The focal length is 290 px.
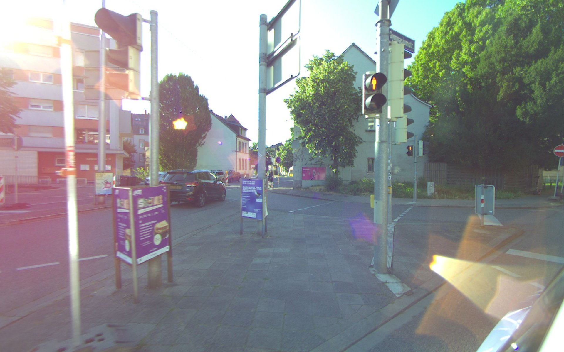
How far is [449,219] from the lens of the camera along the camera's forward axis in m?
9.33

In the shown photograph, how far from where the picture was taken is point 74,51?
2.05 m

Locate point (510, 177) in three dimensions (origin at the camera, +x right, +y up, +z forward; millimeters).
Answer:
(14940, -272, 18733)

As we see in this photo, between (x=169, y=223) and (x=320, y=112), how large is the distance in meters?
11.5

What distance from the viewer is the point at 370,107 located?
411cm

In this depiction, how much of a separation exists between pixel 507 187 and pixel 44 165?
4157 centimetres

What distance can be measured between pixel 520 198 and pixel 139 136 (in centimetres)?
7714

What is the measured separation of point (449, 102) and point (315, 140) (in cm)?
1162

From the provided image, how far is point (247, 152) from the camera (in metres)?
59.0

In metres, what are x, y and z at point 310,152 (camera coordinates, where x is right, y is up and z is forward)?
(2.69, 1.59, 24.60)

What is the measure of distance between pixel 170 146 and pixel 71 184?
17.0 meters

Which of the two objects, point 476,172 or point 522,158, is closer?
point 522,158

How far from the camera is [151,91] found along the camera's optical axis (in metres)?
3.70

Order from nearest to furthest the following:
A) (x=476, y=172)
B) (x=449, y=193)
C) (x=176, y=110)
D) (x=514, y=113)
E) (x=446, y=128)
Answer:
1. (x=449, y=193)
2. (x=514, y=113)
3. (x=476, y=172)
4. (x=446, y=128)
5. (x=176, y=110)

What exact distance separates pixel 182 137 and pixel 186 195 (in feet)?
113

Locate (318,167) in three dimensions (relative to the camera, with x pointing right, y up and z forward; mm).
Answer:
(3348, 390, 23956)

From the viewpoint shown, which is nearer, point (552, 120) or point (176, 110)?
point (552, 120)

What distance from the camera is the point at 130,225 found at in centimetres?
788

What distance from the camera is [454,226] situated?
7.40 meters

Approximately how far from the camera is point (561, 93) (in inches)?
612

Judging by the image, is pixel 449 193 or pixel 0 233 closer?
pixel 0 233

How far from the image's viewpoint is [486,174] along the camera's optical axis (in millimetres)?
19636

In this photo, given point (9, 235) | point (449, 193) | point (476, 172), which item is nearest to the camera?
point (9, 235)
